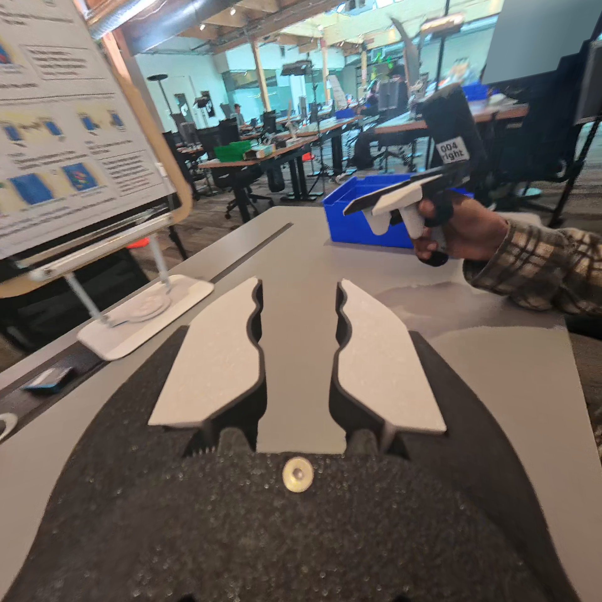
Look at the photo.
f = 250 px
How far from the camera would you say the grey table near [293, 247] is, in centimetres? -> 63.6 centimetres
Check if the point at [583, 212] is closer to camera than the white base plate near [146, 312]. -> No
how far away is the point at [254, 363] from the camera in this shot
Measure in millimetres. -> 78 millimetres
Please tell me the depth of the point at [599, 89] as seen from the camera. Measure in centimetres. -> 111.5 centimetres
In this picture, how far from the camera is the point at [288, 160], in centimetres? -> 257.1 centimetres
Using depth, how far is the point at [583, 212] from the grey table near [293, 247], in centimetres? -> 271.5 centimetres
